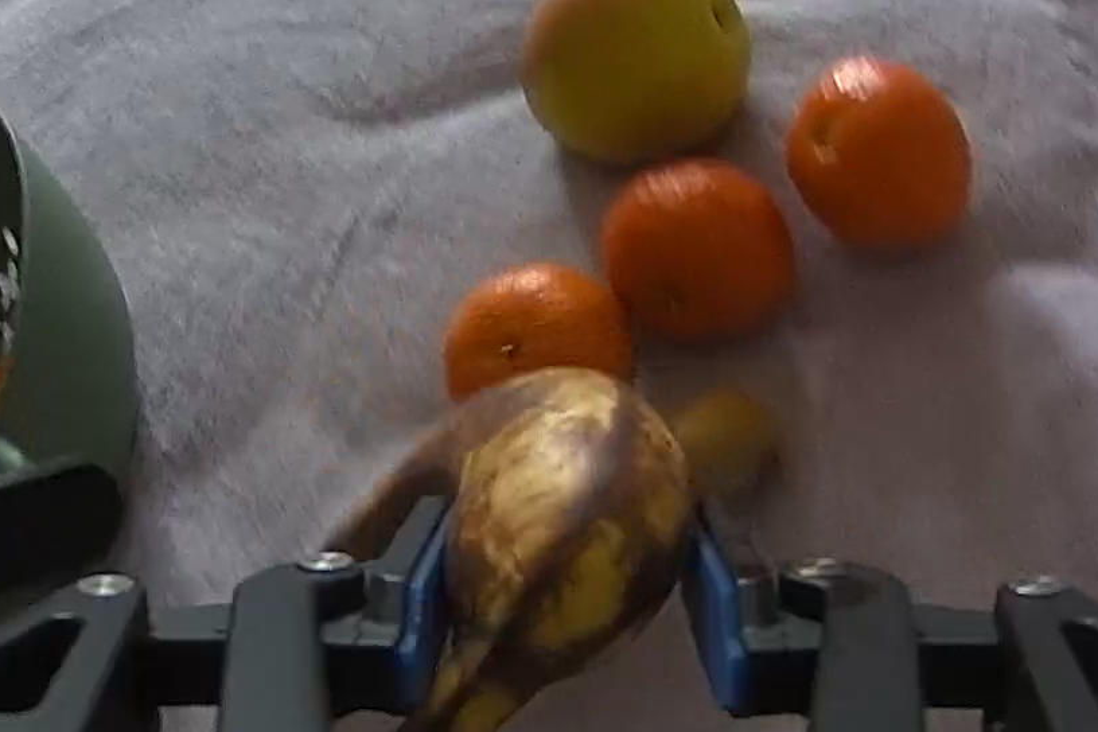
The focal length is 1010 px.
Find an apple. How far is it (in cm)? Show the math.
Position in the image: (635, 47)
Edges: (523, 91), (744, 17)
Size in the image = sqrt((744 - 523)**2 + (91 - 17)**2) = 233 px
Actual size ~ 6.7 cm
Distance = focal length * actual size / size in the image = 1010 * 6.7 / 233 = 29.0 cm
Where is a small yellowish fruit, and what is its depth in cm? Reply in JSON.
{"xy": [729, 437], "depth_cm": 22.9}
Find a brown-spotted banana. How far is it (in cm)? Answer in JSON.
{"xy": [563, 521], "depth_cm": 11.7}
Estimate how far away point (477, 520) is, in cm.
12.1
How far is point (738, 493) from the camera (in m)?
0.231
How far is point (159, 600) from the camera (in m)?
0.273
